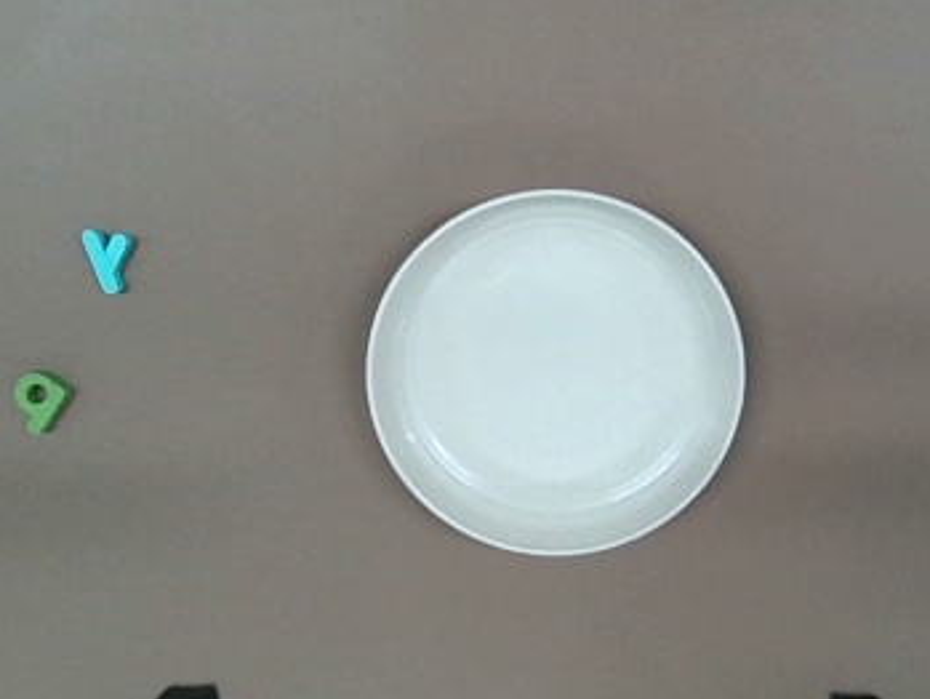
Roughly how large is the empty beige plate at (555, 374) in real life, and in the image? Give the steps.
True span ≈ 19.8 cm
Edges: (366, 373), (744, 373)
Apparent span = 744 - 366 = 378 px
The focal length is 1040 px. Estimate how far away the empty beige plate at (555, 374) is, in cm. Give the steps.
Distance from the camera = focal length × true span / apparent span = 1040 × 19.8 / 378 = 54.5 cm
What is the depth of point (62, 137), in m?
0.529
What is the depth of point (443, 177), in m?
0.539
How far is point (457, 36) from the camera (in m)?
0.522
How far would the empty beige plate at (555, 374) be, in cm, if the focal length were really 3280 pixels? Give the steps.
Distance from the camera = focal length × true span / apparent span = 3280 × 19.8 / 378 = 171.8 cm
